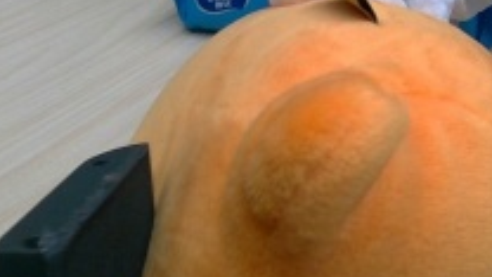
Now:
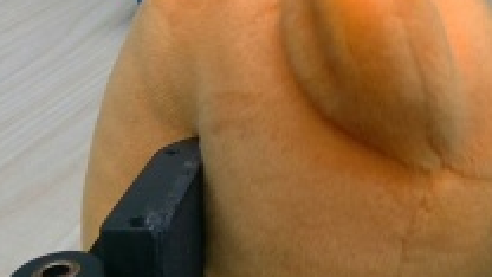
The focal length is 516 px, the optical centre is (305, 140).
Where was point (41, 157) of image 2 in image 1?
[77, 147]
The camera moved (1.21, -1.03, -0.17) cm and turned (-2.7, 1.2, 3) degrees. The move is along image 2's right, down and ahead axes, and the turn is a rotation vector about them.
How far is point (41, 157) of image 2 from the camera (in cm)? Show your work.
In image 1: (77, 147)
Lens distortion: small
With the camera's turn undone = (77, 147) rotated by (2.7, -1.2, -3) degrees = (64, 135)
Parallax in x = 64 - 41 = 23 px
Pixels from centre = 64 - 305 = -241 px
Depth = (focal length * move right - pixels from centre * move ahead) / parallax = (516 * 1.21 - (-241) * (-0.17)) / 23 = (624.36 - 40.97) / 23 = 583.39 / 23 = 25.4 cm
